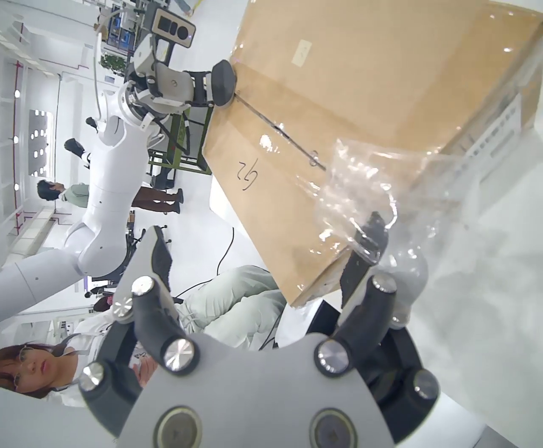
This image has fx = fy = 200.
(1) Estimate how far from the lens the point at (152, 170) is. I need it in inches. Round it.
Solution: ~127 inches
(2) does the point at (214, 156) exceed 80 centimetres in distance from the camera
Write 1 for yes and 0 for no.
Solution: 0
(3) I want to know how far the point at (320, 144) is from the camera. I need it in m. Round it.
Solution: ~0.16 metres
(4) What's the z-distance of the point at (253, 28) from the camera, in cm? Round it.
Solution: ~24 centimetres
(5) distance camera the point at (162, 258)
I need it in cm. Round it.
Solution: ~10 centimetres
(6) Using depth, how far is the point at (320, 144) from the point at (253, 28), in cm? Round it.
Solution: ~21 centimetres
